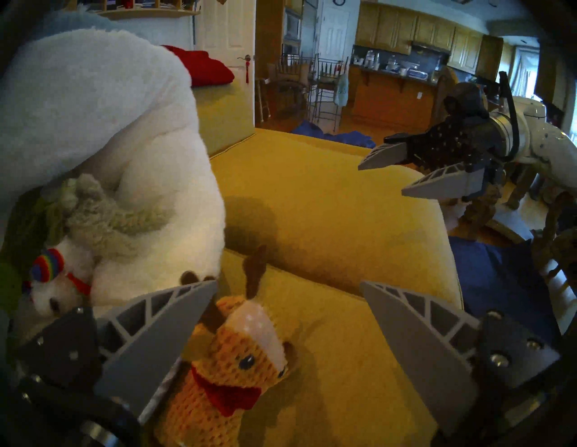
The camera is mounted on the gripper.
How far from the camera would you say pixel (459,101) is? (in metres) A rough figure will do. Tell me briefly.
=> Looks like 0.2 m.
How far from the camera would you say pixel (227,28) is? (in metres) A rough figure will do. Tell me briefly.
=> Looks like 1.9 m.
How far from the camera would you say pixel (311,53) is? (in metres) A rough figure will do. Tell me briefly.
=> Looks like 3.8 m.
